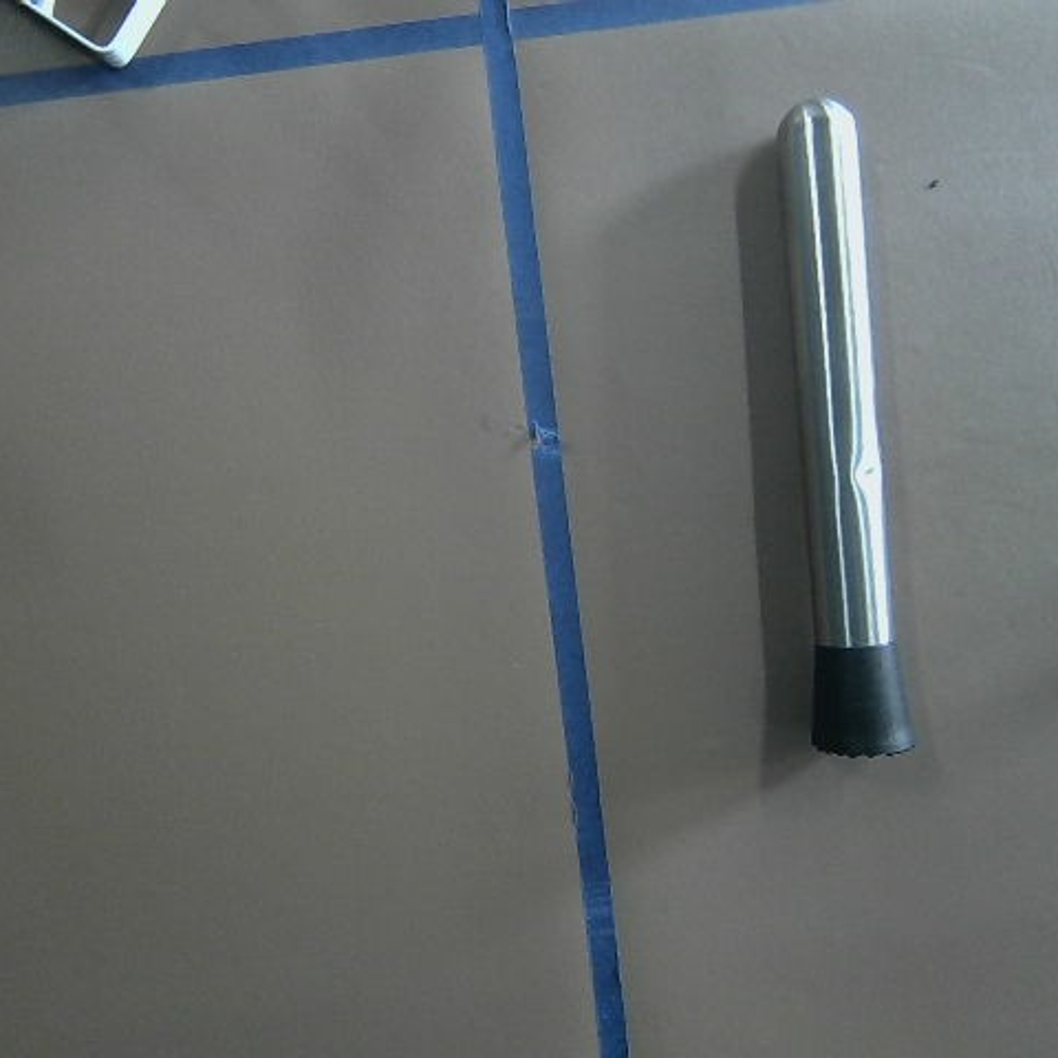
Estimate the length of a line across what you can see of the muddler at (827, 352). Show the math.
Real size ≈ 20.8 cm
Opposite edges: (805, 102), (864, 756)
Apparent size = √((864 - 805)² + (756 - 102)²) = 657 px
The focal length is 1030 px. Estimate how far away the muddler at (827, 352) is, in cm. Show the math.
Distance from the camera = focal length · real size / apparent size = 1030 · 20.8 / 657 = 32.6 cm
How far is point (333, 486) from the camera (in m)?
0.345
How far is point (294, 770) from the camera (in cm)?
35.3
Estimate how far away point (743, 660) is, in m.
0.350
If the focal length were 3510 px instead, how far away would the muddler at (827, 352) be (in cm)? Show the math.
Distance from the camera = focal length · real size / apparent size = 3510 · 20.8 / 657 = 111.1 cm
